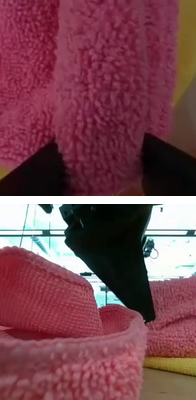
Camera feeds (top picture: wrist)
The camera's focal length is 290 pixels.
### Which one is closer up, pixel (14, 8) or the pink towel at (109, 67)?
The pink towel at (109, 67).

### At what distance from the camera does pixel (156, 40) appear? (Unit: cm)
10.7 centimeters.

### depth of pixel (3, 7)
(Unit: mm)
121 millimeters.

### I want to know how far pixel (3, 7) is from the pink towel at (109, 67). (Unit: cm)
6.0 centimeters.

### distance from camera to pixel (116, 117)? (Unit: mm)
93 millimeters.

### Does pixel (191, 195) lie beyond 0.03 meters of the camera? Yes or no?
Yes.

